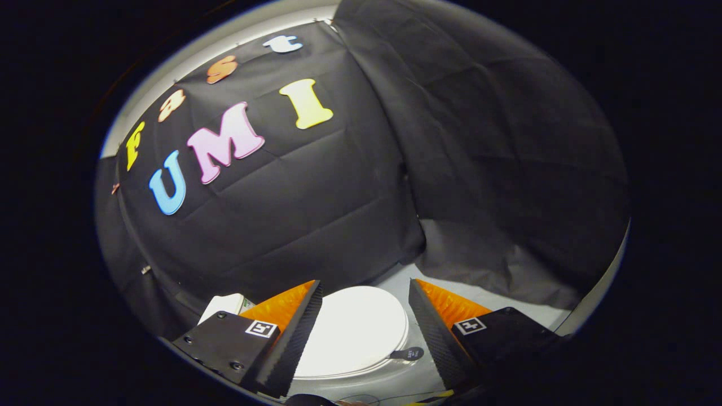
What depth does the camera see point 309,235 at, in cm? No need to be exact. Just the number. 78
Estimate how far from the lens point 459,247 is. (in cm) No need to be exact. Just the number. 81
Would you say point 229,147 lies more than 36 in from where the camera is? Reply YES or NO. NO
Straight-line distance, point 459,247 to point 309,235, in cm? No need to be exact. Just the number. 71
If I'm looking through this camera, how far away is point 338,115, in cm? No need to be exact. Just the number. 70
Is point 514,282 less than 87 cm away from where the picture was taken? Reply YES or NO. YES
